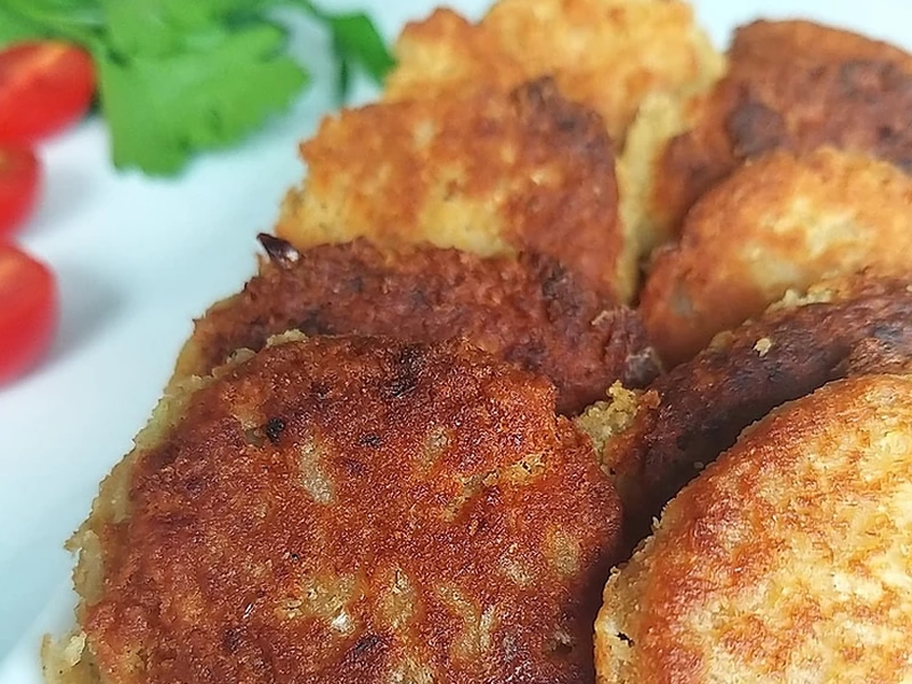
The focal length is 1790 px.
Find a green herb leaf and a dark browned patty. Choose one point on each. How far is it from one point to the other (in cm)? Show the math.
Green herb leaf: at (194, 96), depth ~ 34.6 cm
Dark browned patty: at (436, 311), depth ~ 25.9 cm
Difference in the image plane ~ 6.4 cm
Depth difference = 34.6 - 25.9 = 8.7 cm
Distance = sqrt(difference in the image plane**2 + depth difference**2) = sqrt(6.4**2 + 8.7**2) = 10.8 cm
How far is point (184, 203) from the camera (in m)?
0.338
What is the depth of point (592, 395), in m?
0.257
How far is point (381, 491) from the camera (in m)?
0.232
